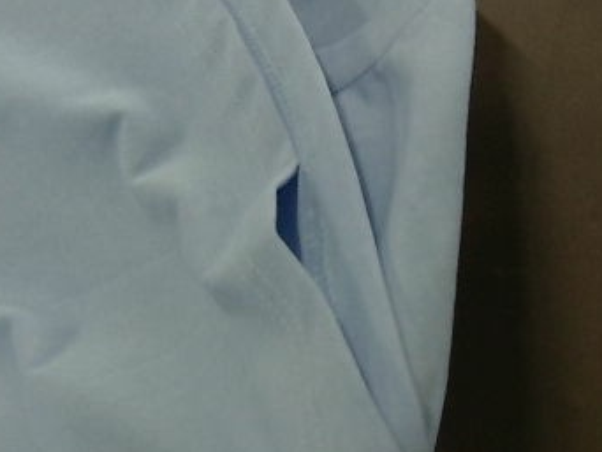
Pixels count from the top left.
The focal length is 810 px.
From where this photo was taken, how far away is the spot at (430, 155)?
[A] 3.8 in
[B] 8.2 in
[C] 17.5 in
B
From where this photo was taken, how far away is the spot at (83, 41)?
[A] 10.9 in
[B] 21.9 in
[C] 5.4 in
A
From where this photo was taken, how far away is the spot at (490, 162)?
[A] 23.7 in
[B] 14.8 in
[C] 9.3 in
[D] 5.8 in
C
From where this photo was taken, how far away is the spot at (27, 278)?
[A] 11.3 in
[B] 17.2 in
A
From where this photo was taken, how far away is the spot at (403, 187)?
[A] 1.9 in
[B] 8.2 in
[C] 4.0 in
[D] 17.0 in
B
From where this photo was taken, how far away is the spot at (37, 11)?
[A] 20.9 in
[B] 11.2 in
B
